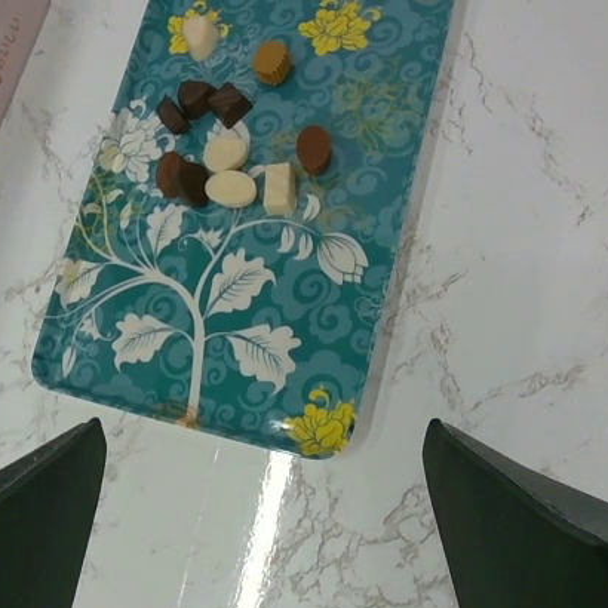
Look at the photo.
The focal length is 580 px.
If the gripper pulled the marble at [565, 322] sideways toward itself, which way would the marble at [565, 322] slide, right or left, from the camera's view?
1. right 2. left
-> 2. left
If the robot turns its camera a little to the right, does the marble at [565, 322] move toward the middle of the view?
1. yes 2. no
-> 1. yes
Sweeping a ruler's edge top-to-bottom across the picture, which object does it meet first, the chocolate at [230, 104] or the marble at [565, 322]?
1. the marble 2. the chocolate
-> 2. the chocolate
Compared with the marble at [565, 322], does the chocolate at [230, 104] have more room between it and the photo's top edge?
1. no 2. yes
-> 1. no
